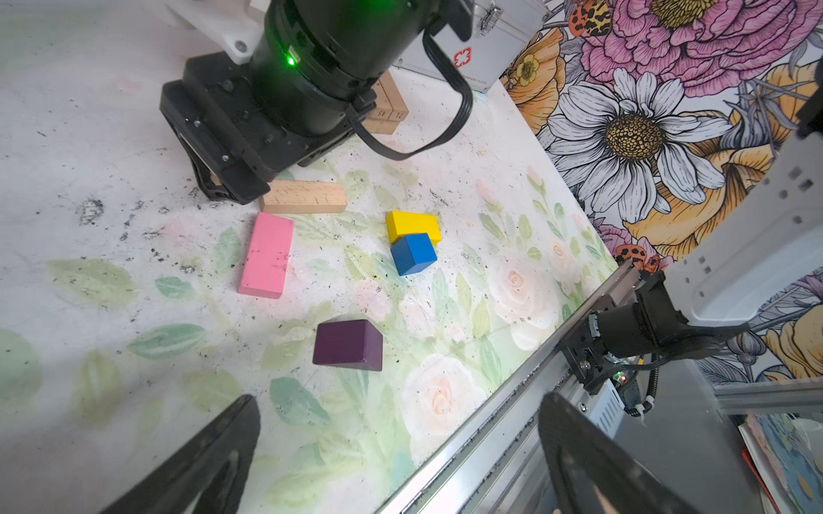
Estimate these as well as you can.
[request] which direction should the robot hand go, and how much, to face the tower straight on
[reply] left by 0.012 m, up by 0.074 m
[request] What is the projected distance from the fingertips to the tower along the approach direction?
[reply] around 0.303 m
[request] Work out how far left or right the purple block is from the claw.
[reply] left by 0.037 m
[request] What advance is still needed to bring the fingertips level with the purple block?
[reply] around 0.100 m
